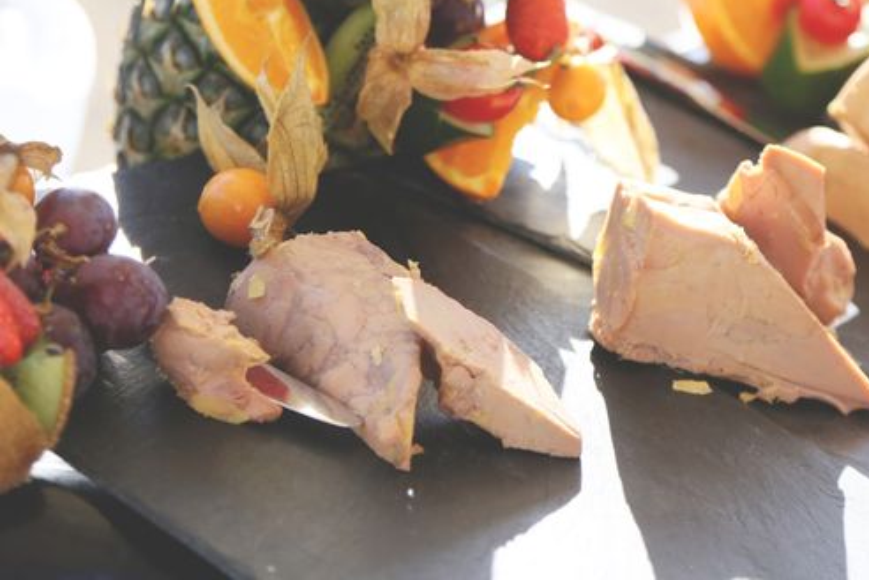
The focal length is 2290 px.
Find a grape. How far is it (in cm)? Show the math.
Pixel: (117, 301)
Endpoints: (75, 278), (159, 322)
Size in pixels = sqrt((159 - 75)^2 + (322 - 278)^2) = 95 px
Actual size ≈ 2.4 cm
Distance = focal length * actual size / size in pixels = 2290 * 2.4 / 95 = 57.9 cm
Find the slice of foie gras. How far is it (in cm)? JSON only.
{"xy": [710, 305], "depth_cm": 64.3}
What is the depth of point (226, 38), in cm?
69.4
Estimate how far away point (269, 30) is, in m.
0.697
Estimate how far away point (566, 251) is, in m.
0.713
